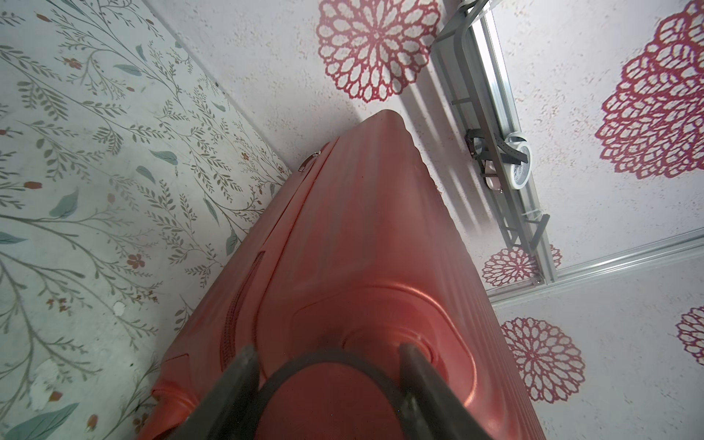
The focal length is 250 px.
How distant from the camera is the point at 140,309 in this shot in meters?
0.22

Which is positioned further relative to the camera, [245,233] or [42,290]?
[245,233]

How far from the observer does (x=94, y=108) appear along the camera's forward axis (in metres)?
0.26

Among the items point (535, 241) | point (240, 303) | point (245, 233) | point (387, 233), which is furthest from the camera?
point (535, 241)

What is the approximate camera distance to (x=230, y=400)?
2.85 inches

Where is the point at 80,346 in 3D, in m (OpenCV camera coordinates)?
(-0.190, 0.090, 0.184)

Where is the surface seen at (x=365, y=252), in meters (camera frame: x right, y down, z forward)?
(0.017, 0.018, 0.137)

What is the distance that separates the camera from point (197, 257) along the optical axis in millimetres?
286

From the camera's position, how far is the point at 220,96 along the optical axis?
440 millimetres

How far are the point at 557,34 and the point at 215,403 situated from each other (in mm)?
600

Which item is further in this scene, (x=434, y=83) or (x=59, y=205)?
(x=434, y=83)

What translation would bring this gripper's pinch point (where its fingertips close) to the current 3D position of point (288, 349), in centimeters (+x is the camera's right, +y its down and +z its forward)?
(-2.4, 1.4, 3.4)

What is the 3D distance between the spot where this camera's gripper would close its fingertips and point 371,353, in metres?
0.03

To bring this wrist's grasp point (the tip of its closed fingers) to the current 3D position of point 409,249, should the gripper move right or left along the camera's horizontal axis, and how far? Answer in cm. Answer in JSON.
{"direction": "right", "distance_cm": 4.2}

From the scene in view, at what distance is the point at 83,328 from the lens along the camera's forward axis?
18.8 centimetres

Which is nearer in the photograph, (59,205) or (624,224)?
(59,205)

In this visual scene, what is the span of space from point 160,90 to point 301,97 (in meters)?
0.24

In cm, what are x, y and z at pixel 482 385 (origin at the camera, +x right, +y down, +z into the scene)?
(7.3, 7.8, 12.2)

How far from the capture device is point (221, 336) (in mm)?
166

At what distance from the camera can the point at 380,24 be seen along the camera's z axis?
0.41 meters

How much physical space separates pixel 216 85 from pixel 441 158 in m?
0.48

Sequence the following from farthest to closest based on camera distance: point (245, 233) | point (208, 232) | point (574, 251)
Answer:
point (574, 251) → point (245, 233) → point (208, 232)

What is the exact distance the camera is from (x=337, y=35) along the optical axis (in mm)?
421

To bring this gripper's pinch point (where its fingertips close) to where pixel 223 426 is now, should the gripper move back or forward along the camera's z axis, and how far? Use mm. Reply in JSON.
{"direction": "back", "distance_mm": 26}

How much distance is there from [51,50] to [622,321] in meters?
1.16

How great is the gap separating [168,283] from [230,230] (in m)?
0.10

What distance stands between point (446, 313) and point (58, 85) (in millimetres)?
383
